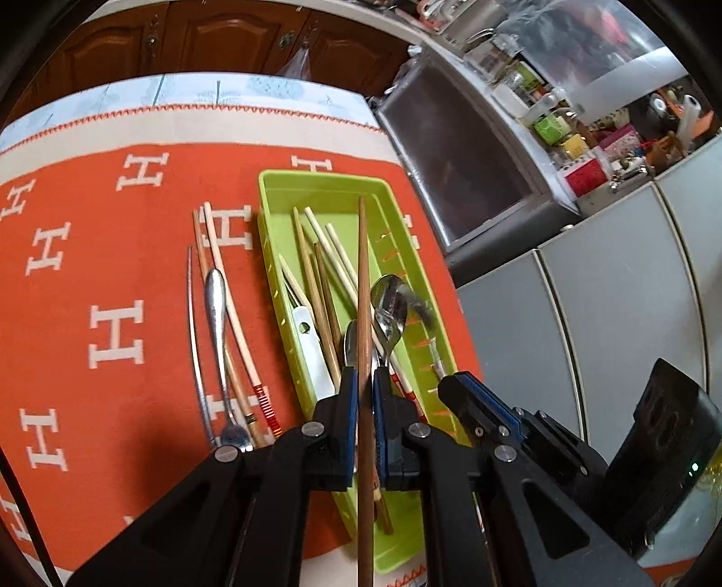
If you measured from the camera, how much farther would pixel x=372, y=181 be than pixel x=476, y=527 in cm?
Answer: 19.2
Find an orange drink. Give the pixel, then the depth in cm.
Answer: not found
Is there a metal utensil in this image? Reply YES or NO.
Answer: YES
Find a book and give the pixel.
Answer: not in view
Locate a long brown chopstick and estimate the distance from the camera (cm).
Answer: x=363, y=289, 15.5 centimeters
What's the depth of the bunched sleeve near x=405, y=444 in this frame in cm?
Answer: not in frame
